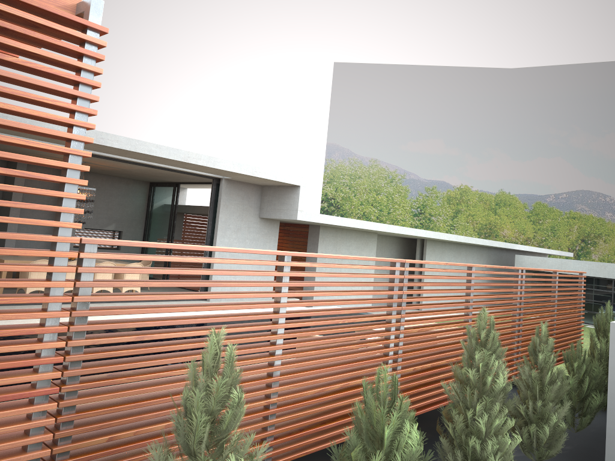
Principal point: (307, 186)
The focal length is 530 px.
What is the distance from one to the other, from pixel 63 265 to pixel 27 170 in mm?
13677

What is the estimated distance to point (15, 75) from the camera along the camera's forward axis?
2.86 m

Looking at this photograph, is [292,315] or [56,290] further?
[292,315]

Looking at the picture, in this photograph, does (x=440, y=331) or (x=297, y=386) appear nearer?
(x=297, y=386)

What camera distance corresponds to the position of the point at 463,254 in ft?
82.0

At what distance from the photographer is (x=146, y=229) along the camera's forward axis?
17766 mm

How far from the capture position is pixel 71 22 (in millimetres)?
3126

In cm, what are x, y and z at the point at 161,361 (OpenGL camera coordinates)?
(-97, -117, -354)

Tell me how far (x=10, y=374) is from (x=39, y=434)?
0.39m

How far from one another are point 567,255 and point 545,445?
28537mm

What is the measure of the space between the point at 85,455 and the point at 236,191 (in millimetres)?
11510

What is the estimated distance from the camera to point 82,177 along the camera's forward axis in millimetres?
15492

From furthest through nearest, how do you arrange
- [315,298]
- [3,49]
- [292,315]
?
[315,298], [292,315], [3,49]

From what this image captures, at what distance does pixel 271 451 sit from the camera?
434cm

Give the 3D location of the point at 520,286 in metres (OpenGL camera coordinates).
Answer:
(3.45, -1.62, -8.59)

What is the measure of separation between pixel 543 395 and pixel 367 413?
11.9 ft

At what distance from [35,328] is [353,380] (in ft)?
10.3

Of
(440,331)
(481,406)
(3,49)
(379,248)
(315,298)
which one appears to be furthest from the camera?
(379,248)

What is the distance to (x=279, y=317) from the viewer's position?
14.3ft

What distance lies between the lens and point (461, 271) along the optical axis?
6.85m

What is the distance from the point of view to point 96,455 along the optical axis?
3.21 metres

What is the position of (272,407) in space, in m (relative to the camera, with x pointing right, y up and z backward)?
(-0.28, -1.83, -4.37)

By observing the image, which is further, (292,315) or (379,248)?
(379,248)
